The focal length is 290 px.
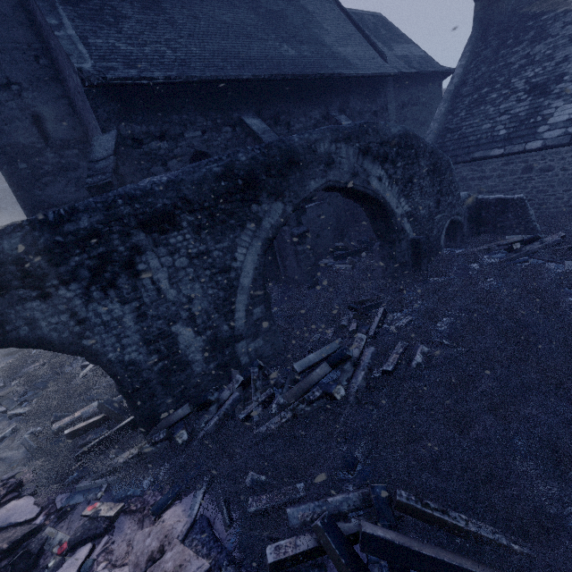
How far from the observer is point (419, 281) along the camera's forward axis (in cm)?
895

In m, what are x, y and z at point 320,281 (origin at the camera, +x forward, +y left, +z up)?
(11.15, -1.34, 0.16)

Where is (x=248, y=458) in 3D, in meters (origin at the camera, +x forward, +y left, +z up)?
(4.52, 0.59, -2.72)

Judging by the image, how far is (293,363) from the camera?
621cm

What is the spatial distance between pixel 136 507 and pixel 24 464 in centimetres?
342

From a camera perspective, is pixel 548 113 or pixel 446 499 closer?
pixel 446 499

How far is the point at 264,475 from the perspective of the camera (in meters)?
4.28

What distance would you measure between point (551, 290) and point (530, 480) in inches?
193

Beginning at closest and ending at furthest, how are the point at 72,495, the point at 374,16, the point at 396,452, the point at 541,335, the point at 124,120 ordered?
the point at 396,452, the point at 72,495, the point at 541,335, the point at 124,120, the point at 374,16

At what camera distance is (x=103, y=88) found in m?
7.23

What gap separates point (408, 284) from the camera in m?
8.62

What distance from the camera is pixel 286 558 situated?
305 cm

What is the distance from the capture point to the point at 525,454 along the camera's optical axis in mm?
3797

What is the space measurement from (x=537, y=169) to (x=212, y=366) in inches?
527

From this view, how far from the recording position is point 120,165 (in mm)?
7160

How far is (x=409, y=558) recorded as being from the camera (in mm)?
2871

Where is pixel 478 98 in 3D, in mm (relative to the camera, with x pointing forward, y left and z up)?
(12836, -8644, 8404)

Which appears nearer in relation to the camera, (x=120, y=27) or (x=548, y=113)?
(x=120, y=27)

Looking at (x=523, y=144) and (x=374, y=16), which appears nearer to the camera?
(x=523, y=144)

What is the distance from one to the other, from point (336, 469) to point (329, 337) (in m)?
3.25

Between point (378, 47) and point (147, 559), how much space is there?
1913 centimetres

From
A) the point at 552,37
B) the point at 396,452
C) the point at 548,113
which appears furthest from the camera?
the point at 552,37

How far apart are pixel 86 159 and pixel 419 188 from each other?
1043 centimetres
